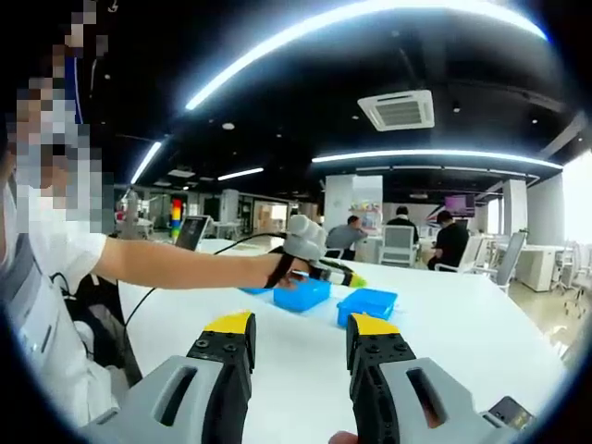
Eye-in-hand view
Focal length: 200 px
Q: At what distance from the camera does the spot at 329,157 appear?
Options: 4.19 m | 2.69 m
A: 4.19 m
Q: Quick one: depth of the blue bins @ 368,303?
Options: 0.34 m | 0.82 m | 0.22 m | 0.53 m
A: 0.53 m
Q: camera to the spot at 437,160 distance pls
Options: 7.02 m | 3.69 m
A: 3.69 m
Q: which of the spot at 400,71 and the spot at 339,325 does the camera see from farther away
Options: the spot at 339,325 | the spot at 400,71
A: the spot at 400,71
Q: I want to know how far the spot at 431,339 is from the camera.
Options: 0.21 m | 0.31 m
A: 0.31 m
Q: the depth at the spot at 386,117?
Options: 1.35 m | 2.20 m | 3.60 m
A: 2.20 m
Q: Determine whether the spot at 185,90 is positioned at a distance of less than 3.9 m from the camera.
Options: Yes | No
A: Yes
